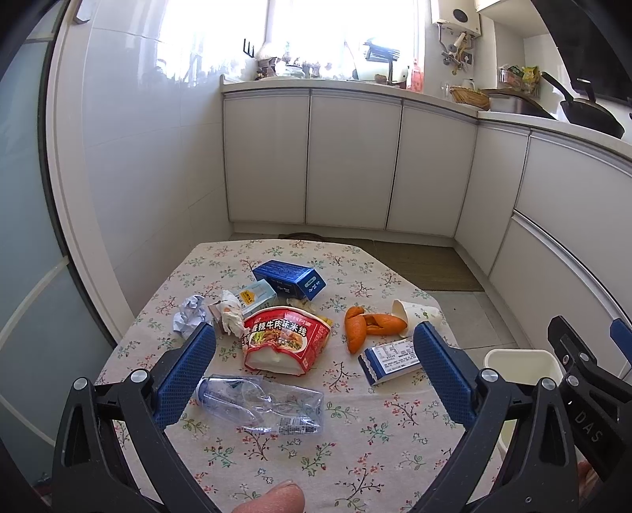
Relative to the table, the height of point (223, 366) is 0 mm.
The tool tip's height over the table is 220 mm.
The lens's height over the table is 319 mm.
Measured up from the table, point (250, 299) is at 26 mm.
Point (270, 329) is 50 mm above the table.
